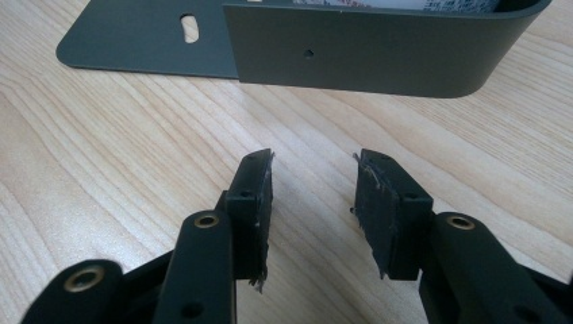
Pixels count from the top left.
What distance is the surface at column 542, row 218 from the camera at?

around 107 mm

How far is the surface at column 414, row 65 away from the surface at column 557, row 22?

around 106 mm

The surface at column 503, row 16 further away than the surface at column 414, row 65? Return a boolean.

false

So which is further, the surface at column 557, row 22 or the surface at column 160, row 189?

the surface at column 557, row 22

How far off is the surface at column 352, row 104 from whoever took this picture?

around 134 mm

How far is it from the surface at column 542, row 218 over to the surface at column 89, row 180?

around 175 mm

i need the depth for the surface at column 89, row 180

around 119 mm

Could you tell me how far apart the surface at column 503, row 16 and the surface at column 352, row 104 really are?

around 61 mm

